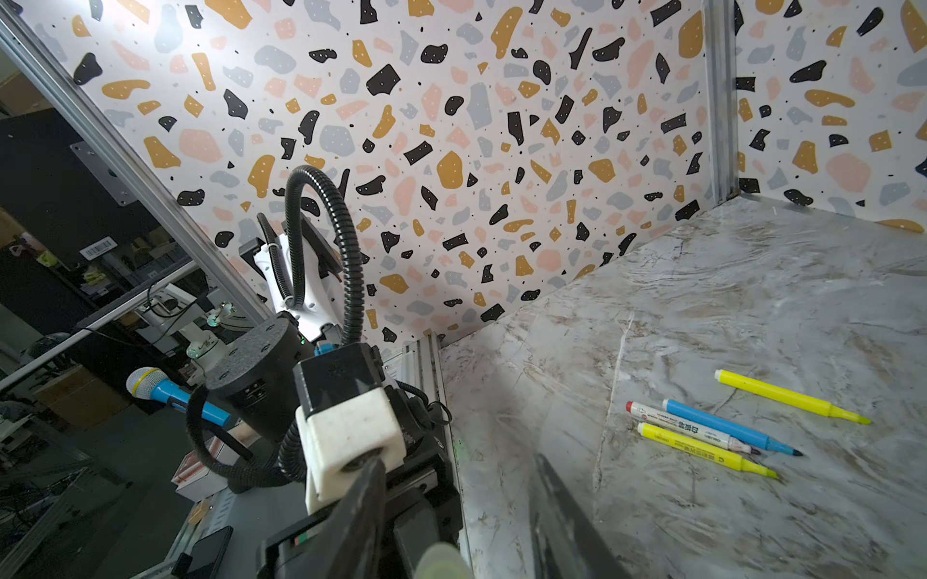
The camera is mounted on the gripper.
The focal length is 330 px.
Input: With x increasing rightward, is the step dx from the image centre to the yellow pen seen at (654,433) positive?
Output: Yes
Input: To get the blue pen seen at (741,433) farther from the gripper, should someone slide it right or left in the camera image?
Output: Right
